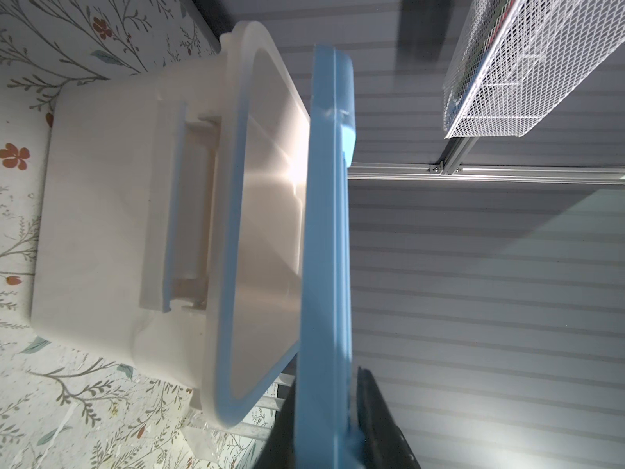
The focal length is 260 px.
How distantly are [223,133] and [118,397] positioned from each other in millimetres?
287

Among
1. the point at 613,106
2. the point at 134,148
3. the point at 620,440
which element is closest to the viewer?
the point at 134,148

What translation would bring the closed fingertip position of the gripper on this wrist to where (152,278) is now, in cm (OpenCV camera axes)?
(-8.2, -3.1, 3.8)

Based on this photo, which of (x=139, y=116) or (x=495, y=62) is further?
(x=495, y=62)

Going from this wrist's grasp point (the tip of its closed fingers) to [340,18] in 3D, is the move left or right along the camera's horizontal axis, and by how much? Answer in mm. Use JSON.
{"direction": "right", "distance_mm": 35}

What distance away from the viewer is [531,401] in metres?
0.62

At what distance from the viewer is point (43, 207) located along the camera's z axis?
0.685 ft

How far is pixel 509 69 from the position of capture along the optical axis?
0.26 m

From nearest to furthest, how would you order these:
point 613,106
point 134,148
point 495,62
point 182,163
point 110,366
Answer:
point 182,163 < point 134,148 < point 495,62 < point 110,366 < point 613,106

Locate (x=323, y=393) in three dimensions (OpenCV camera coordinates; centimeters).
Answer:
(0.3, 3.5, 6.2)

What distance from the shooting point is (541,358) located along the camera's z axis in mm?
633

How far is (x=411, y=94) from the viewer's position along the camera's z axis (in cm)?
49.5

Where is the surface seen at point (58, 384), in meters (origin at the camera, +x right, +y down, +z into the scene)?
(-0.206, 0.114, 0.231)

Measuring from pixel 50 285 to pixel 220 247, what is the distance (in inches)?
5.85

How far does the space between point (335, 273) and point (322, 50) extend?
0.08m

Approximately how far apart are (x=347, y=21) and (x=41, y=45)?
1.104 ft

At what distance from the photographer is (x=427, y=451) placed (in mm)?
663

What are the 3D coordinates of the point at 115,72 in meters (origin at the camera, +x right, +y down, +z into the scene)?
(-0.184, -0.142, 0.262)

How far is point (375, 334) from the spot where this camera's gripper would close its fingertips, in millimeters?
705

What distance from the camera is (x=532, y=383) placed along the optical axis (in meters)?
0.63

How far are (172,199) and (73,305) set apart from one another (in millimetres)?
124

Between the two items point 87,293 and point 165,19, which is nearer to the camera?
point 87,293

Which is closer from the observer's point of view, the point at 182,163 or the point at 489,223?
the point at 182,163

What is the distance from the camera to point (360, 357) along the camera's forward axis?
74.2 centimetres

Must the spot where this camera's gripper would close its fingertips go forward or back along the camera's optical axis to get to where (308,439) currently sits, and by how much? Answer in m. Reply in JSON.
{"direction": "back", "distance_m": 0.034}

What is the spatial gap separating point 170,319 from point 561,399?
90.0 cm

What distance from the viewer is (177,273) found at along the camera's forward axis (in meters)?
0.15
